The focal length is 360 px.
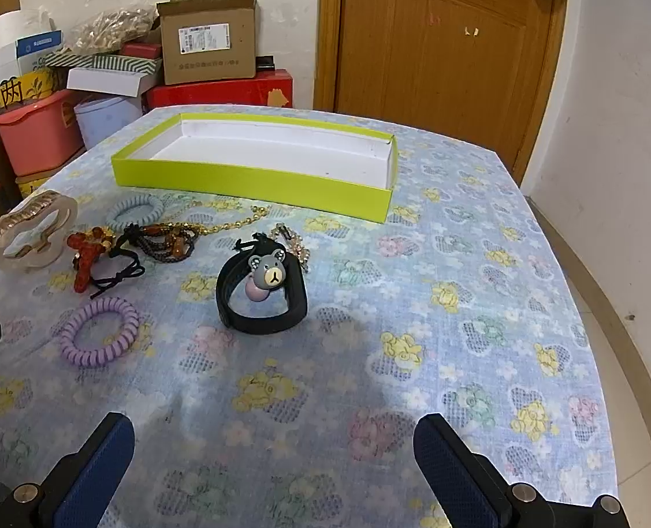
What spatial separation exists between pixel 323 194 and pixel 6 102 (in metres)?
0.961

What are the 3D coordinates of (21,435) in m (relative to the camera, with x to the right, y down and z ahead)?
(-0.163, 0.088, 0.122)

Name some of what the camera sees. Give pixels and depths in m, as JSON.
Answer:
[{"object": "tabletop", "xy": [447, 291], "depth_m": 0.250}, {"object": "bear", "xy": [265, 294], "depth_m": 0.222}]

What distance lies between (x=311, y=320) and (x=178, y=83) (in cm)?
89.6

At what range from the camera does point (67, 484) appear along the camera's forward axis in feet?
0.173

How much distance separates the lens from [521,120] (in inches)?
46.76

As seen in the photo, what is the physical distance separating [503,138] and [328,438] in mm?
1426

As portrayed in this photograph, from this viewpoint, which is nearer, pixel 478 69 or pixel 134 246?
pixel 134 246

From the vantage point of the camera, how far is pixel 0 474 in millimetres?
101

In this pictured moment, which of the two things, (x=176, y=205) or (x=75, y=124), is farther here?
(x=75, y=124)

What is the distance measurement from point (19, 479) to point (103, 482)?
113 mm

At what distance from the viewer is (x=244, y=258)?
22.5cm

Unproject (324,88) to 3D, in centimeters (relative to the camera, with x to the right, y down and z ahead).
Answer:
(1.5, -57.0, 105.4)

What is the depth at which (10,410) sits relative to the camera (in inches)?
5.16

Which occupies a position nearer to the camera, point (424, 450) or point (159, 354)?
point (424, 450)

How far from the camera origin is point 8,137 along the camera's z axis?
24.86 inches

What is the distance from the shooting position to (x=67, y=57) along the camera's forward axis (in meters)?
0.626

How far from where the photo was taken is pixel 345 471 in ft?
0.480
